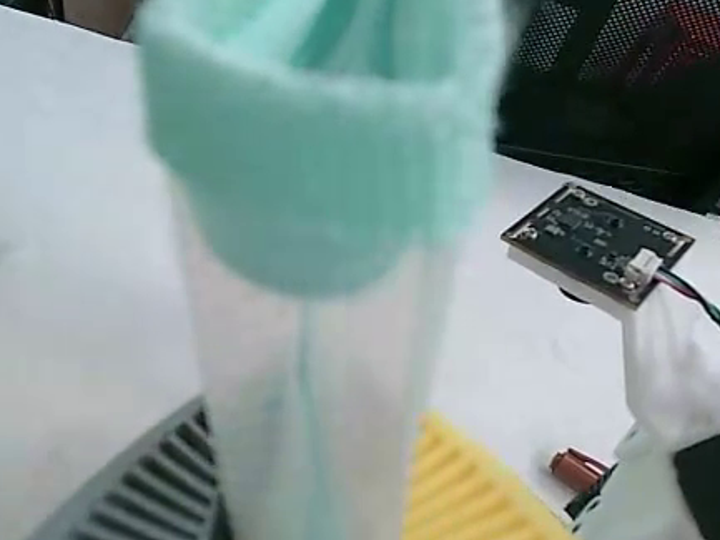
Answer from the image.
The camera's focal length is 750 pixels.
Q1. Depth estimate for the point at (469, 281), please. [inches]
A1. 15.5

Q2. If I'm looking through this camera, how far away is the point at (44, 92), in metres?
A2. 0.417

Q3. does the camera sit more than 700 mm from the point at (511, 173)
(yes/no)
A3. no

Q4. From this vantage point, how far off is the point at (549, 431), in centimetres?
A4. 33.9

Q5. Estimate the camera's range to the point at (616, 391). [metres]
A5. 0.367

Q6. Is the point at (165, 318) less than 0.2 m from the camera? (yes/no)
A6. no

